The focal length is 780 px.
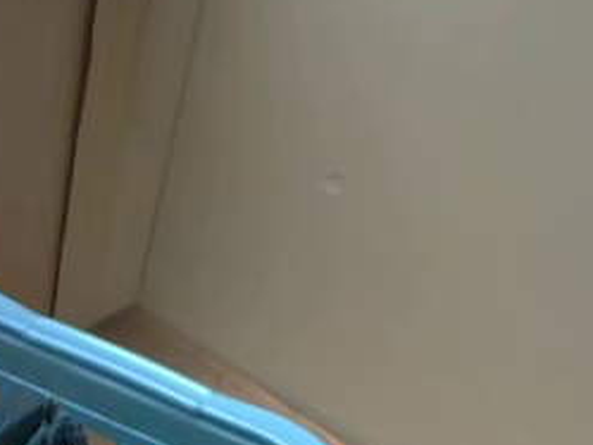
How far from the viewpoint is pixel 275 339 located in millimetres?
822

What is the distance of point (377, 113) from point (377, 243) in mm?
123

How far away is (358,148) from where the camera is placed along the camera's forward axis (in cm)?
68.8

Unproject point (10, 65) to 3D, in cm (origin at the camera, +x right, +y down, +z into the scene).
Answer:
(-21.2, -12.1, 63.7)

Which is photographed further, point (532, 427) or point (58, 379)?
point (532, 427)

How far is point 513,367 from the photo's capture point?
0.668m

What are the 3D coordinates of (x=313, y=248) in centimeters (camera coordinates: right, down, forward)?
(1.9, 2.5, 75.5)

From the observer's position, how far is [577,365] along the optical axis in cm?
63.0

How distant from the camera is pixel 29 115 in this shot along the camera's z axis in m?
0.673

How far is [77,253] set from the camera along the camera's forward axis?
31.36 inches

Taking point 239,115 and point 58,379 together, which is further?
point 239,115

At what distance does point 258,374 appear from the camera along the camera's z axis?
2.795 feet

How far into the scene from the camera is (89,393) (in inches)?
16.85

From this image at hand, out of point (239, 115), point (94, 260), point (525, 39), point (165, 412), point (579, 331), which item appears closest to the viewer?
point (165, 412)

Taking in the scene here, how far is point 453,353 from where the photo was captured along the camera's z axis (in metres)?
0.701

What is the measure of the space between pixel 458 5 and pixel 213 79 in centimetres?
26.5

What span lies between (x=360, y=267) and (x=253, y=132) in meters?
0.163

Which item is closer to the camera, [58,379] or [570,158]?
[58,379]

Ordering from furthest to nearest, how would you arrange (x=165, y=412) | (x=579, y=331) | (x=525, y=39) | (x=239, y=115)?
(x=239, y=115) → (x=579, y=331) → (x=525, y=39) → (x=165, y=412)

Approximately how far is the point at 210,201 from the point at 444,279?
0.851 ft

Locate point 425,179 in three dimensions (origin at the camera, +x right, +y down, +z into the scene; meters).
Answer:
(0.111, -0.037, 0.658)

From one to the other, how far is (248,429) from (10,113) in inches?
14.71
